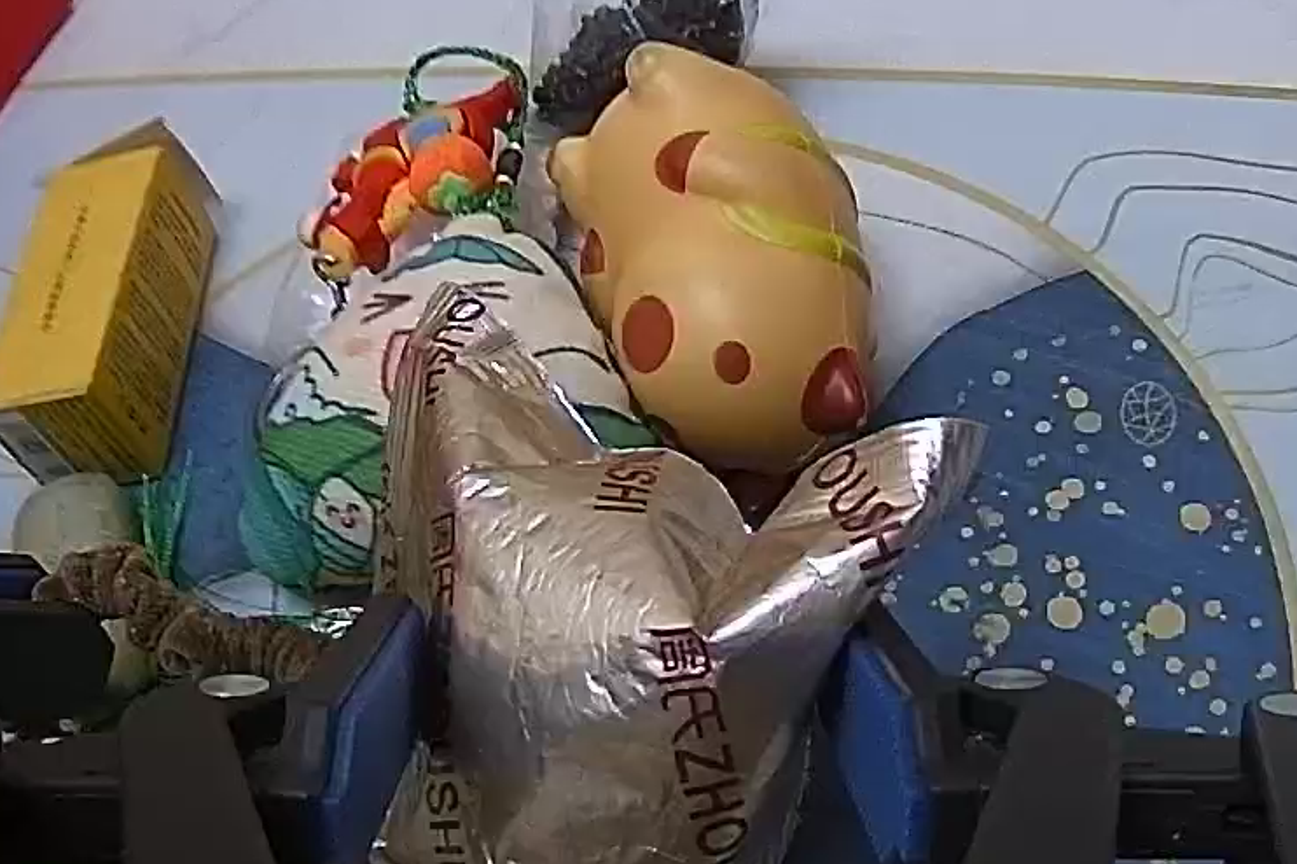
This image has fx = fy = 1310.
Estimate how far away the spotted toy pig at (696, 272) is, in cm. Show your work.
True size ≈ 4.7 cm
Edge pixels: (598, 320), (853, 197)
Apparent size = √((853 - 598)² + (320 - 197)²) = 283 px
Distance from the camera = focal length · true size / apparent size = 1310 · 4.7 / 283 = 21.8 cm
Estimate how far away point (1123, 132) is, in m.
0.257
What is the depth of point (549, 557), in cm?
13.2
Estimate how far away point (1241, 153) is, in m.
0.246
